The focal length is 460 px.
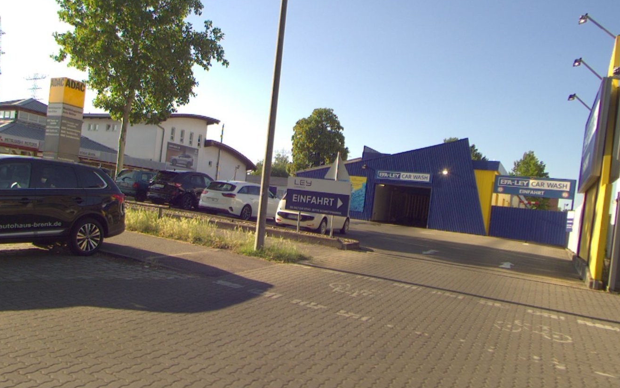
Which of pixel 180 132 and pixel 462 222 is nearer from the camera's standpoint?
pixel 462 222

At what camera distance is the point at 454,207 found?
28404 millimetres

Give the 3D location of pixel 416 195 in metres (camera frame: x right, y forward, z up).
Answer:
(7.68, 34.97, -0.16)

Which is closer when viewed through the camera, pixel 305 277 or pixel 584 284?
pixel 305 277

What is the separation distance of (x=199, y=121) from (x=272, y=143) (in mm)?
43710

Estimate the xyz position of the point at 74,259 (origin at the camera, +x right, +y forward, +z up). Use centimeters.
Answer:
(-418, 776, -111)

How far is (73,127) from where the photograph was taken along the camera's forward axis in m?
20.8

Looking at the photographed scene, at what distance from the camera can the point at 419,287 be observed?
873cm

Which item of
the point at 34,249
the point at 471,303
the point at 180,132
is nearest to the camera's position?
the point at 471,303

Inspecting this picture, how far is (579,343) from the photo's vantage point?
243 inches

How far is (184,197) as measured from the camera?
1871 cm

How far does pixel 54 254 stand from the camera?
26.7ft

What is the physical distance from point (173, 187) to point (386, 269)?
10.9m

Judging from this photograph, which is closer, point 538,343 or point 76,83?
point 538,343

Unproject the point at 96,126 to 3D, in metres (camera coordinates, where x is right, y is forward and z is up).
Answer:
(-24.19, 50.47, 7.34)

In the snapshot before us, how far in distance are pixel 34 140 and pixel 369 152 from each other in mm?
27181

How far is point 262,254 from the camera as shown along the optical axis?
10035mm

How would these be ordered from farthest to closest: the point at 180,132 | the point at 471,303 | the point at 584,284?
the point at 180,132 > the point at 584,284 > the point at 471,303

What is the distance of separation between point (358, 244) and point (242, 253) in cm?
468

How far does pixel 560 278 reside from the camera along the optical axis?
12315 millimetres

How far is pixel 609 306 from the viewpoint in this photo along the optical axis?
354 inches

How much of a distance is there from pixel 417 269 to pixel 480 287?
1908 millimetres

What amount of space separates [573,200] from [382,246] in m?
15.6
